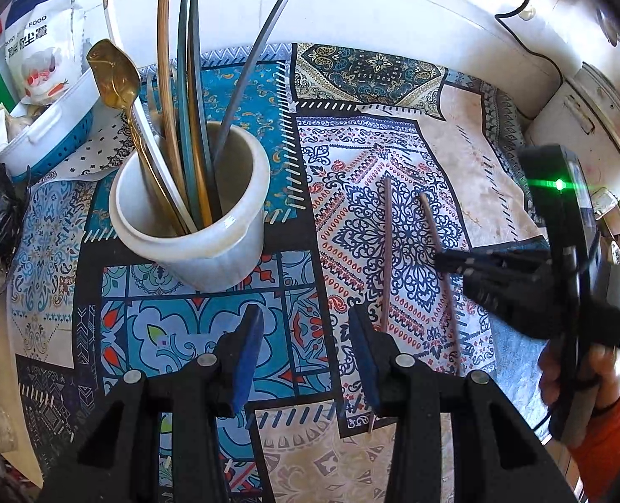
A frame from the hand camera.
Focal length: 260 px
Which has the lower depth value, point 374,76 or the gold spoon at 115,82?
The gold spoon at 115,82 sits closer.

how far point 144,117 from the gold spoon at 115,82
Around 3.1 cm.

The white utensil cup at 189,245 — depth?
Approximately 10.5 cm.

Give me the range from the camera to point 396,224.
23.7 cm, roughly.

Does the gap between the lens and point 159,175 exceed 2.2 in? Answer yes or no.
yes

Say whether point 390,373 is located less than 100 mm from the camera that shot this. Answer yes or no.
yes

